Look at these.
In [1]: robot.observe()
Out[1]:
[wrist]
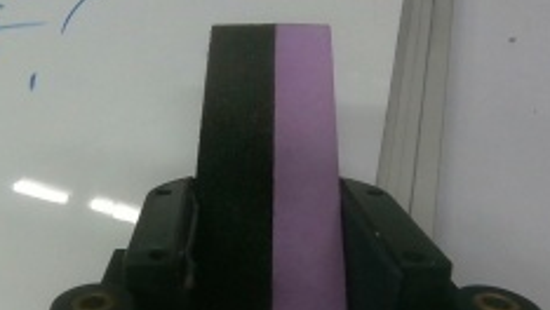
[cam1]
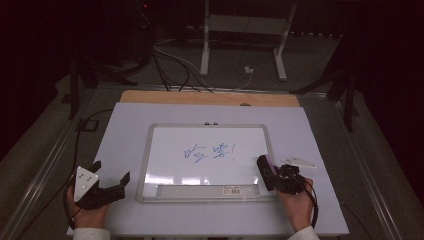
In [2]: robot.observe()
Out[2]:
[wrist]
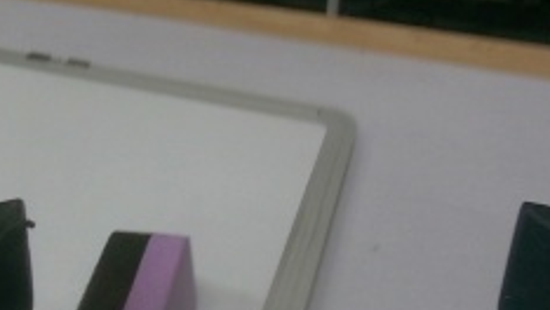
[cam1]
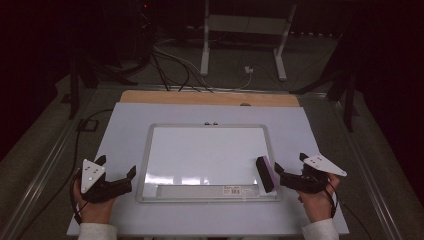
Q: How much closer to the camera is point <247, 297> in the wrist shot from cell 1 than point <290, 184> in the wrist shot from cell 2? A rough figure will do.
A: 19cm
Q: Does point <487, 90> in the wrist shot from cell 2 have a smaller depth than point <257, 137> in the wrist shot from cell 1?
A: no
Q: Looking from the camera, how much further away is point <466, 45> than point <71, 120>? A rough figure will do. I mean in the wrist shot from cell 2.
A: about 15cm
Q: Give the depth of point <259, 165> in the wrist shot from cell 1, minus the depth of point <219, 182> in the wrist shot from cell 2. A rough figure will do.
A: -17cm
